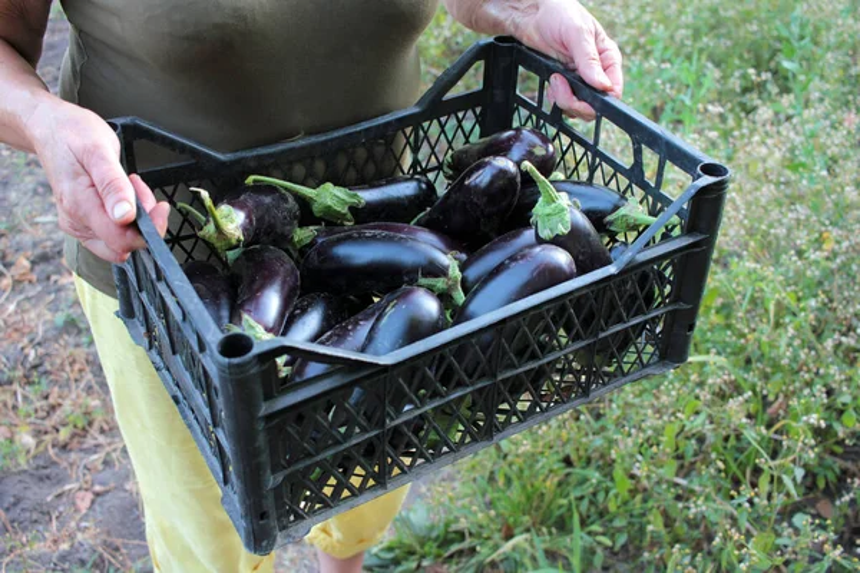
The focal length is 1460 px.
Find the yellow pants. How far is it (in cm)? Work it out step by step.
Position in the image: (187, 472)
Edge pixels: (75, 285), (344, 557)
Size in the image = √((344 - 75)² + (557 - 285)²) = 383 px
Real size ≈ 39.9 cm
Depth = focal length · real size / size in the image = 1460 · 39.9 / 383 = 152.1 cm
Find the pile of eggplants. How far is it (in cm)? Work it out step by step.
Position in the image: (412, 257)
Edge pixels: (188, 278), (652, 222)
Size in the image = √((652 - 188)² + (278 - 222)²) = 467 px
Real size ≈ 41.0 cm
Depth = focal length · real size / size in the image = 1460 · 41.0 / 467 = 128.2 cm
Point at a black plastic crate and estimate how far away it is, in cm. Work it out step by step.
Position in the image: (445, 368)
Edge pixels: (174, 398), (724, 179)
Size in the image = √((724 - 174)² + (398 - 179)²) = 592 px
Real size ≈ 49.0 cm
Depth = focal length · real size / size in the image = 1460 · 49.0 / 592 = 120.8 cm
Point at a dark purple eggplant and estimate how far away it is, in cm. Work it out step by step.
Position in the image: (361, 199)
Edge pixels: (247, 181), (435, 199)
Size in the image = √((435 - 247)² + (199 - 181)²) = 189 px
Real size ≈ 17.9 cm
Depth = focal length · real size / size in the image = 1460 · 17.9 / 189 = 138.3 cm
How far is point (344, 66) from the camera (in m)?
1.390
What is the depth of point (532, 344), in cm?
117.8
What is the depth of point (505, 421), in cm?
121.7
